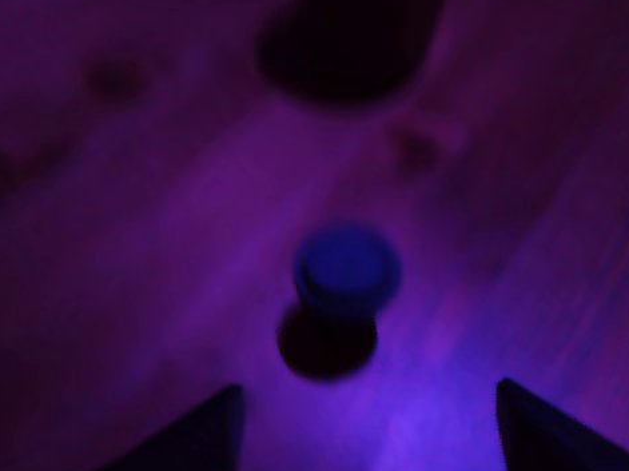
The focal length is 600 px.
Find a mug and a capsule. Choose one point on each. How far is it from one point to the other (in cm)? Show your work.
Mug: pixel (358, 10), depth ≈ 26.9 cm
Capsule: pixel (345, 270), depth ≈ 19.9 cm
Offset across the image ≈ 11.6 cm
Depth offset = 26.9 - 19.9 = 7.0 cm
Straight-line distance = sqrt(offset across the image^2 + depth offset^2) = sqrt(11.6^2 + 7.0^2) = 13.5 cm
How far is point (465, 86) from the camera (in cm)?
30.8
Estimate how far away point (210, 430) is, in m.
0.105
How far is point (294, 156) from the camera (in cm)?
28.1
